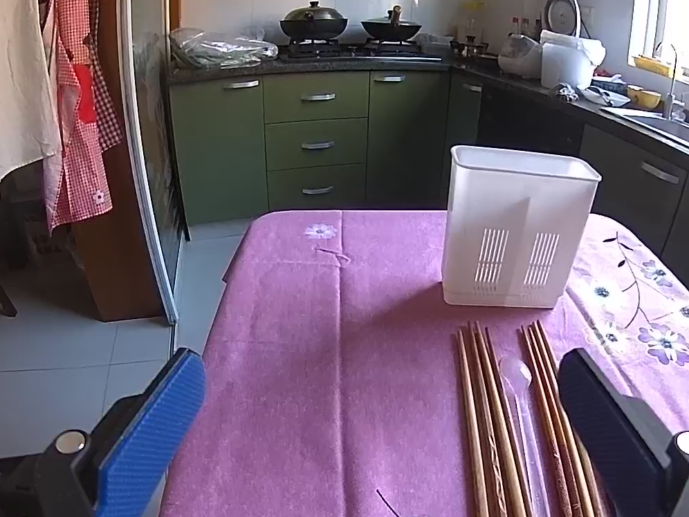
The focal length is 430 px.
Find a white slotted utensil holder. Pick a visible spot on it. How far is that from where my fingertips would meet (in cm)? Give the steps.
Where the fingertips would meet: pixel (378, 346), depth ≈ 13.1 cm
White slotted utensil holder: pixel (519, 230), depth ≈ 39.6 cm
Forward = object depth - fingertip depth = 39.6 - 13.1 = 26.5 cm
Right of the fingertips ≈ 13.5 cm
Down from the fingertips ≈ -3.9 cm
Straight-line distance = √(forward² + right² + down²) = √(26.5² + 13.5² + (-3.9)²) = 30.0 cm
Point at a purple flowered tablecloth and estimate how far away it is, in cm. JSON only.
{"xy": [328, 404], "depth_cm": 32.8}
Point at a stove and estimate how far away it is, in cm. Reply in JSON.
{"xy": [347, 51], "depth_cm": 190.2}
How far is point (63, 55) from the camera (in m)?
0.834
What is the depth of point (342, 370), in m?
0.362
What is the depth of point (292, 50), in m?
1.868
